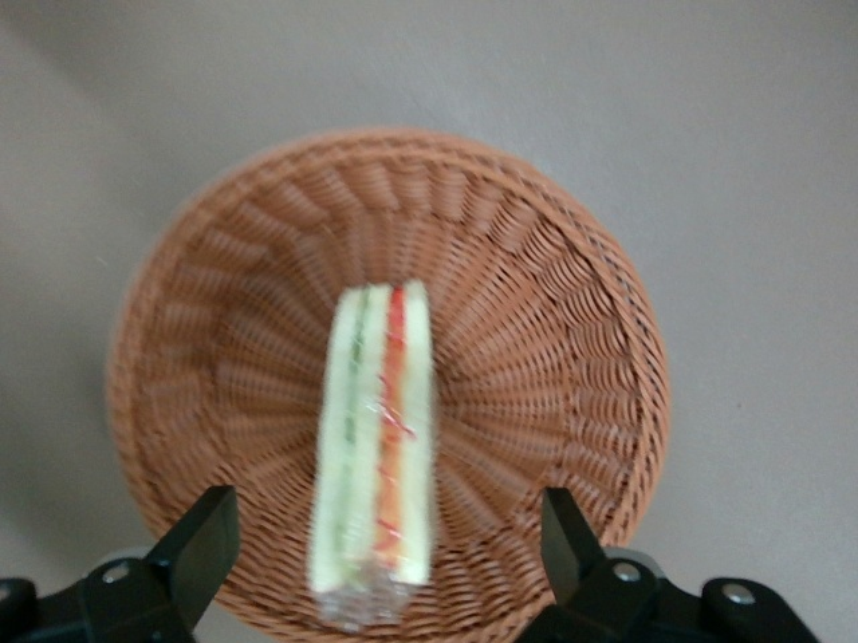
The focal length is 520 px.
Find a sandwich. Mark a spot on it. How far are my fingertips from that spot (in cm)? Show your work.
Where the fingertips would meet: at (394, 494), depth ≈ 16.3 cm
Sandwich: at (376, 450), depth ≈ 22.5 cm
Ahead = object depth − fingertip depth = 22.5 − 16.3 = 6.2 cm
Right of the fingertips ≈ -1.2 cm
Down from the fingertips ≈ 0.1 cm
Straight-line distance = √(ahead² + right² + down²) = √(6.2² + (-1.2)² + 0.1²) = 6.3 cm
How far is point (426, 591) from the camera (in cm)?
31.5
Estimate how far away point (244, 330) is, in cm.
30.7
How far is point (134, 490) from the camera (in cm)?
28.0
